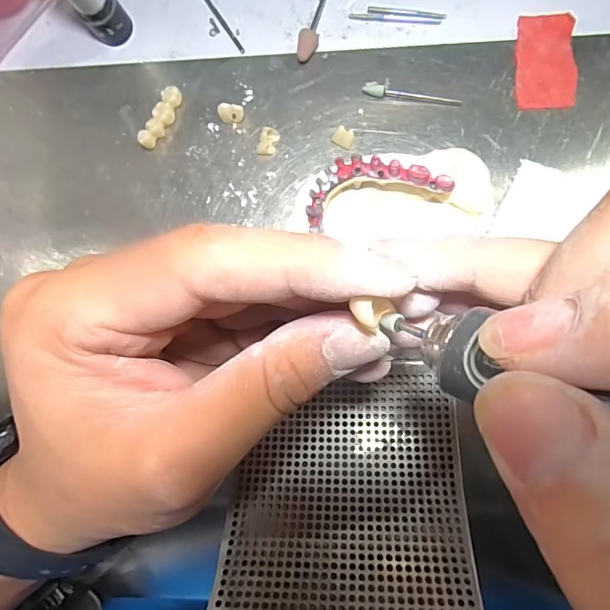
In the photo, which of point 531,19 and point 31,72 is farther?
point 31,72

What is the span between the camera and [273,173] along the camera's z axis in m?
0.208

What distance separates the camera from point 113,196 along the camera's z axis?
0.723ft

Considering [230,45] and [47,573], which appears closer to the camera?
[47,573]

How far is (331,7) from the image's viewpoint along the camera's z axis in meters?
0.209

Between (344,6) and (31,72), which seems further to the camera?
(31,72)

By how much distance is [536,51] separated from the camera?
194 millimetres

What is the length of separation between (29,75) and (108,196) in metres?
0.079

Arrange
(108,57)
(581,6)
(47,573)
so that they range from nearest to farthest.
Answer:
(47,573) → (581,6) → (108,57)

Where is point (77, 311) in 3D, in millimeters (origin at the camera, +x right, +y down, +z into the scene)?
(-51, 2, 97)

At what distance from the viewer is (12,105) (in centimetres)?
23.1

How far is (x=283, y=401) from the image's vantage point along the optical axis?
0.106m

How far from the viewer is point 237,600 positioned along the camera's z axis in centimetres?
15.3

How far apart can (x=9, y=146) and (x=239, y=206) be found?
0.428ft

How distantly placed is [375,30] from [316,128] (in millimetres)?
56

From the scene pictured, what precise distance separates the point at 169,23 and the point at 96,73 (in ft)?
0.149

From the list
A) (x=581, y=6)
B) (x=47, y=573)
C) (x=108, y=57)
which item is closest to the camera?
(x=47, y=573)

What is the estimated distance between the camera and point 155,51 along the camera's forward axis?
0.223m

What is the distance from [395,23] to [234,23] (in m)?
0.080

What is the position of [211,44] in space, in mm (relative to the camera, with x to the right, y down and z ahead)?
(-47, -132, 218)

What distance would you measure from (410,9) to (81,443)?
0.754ft

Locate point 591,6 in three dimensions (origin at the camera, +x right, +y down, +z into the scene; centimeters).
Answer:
(13.5, -13.9, 19.2)

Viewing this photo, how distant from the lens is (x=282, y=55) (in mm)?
212
